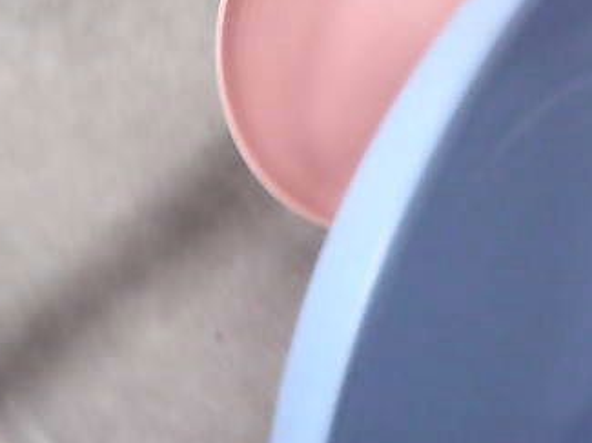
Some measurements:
Operator: Could you estimate how far the pink plate located at (343, 26) is from the camera?
Robot: The pink plate located at (343, 26) sits 465 mm from the camera.
Operator: Along the viewing direction, how far away is the grey tabletop located at (99, 287)?
Robot: The scene depth at the grey tabletop located at (99, 287) is 563 mm.
Operator: What is the depth value of pixel (30, 106)?
Robot: Pixel (30, 106) appears at a camera distance of 697 mm.
Operator: How far does the camera sit from pixel (334, 259)?
Robot: The distance from the camera to pixel (334, 259) is 95 mm.
Operator: Tell me the distance from the camera to pixel (578, 349).
Robot: The camera is separated from pixel (578, 349) by 169 mm.
Operator: Depth of pixel (153, 285) from the viewer?
Robot: Looking through the camera, pixel (153, 285) is about 548 mm away.
